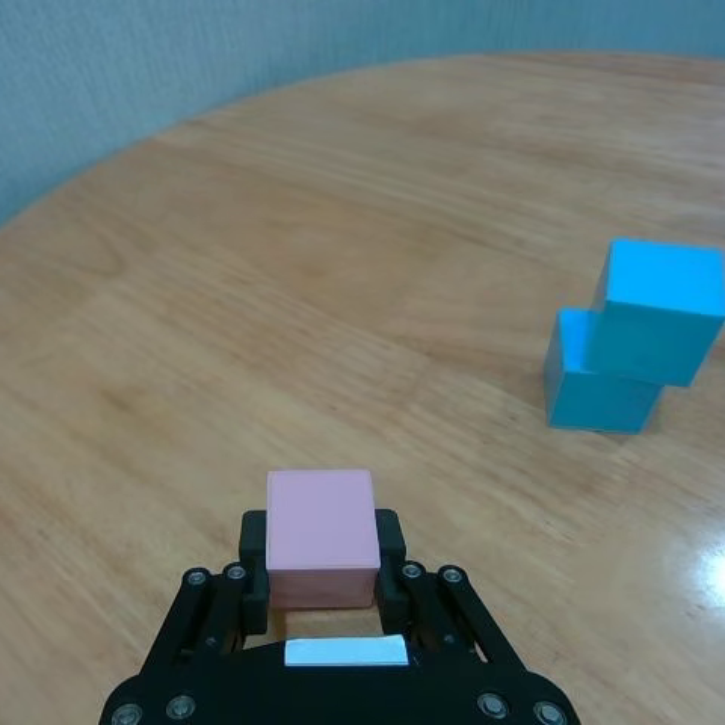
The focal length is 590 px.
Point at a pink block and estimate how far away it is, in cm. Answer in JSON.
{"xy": [322, 527], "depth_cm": 16.3}
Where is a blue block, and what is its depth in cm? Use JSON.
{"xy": [660, 295], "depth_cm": 16.5}
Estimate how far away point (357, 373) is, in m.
0.242
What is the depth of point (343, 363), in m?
0.246
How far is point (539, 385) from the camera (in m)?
0.224
